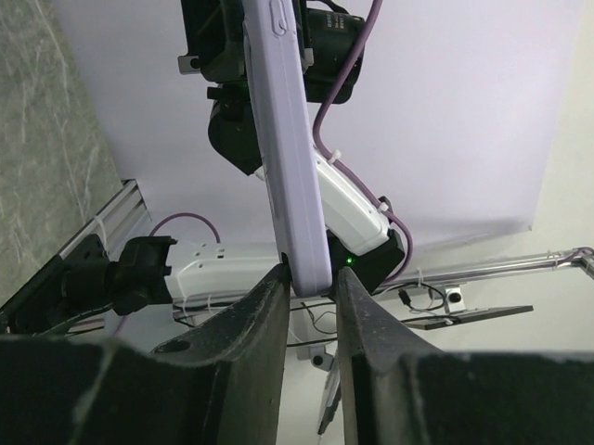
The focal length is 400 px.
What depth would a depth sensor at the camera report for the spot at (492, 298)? 103.3 centimetres
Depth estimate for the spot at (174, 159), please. 77.4 centimetres
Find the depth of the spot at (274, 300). 11.1 centimetres
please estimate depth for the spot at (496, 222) 91.9 centimetres
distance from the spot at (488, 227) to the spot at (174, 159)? 71.9 centimetres
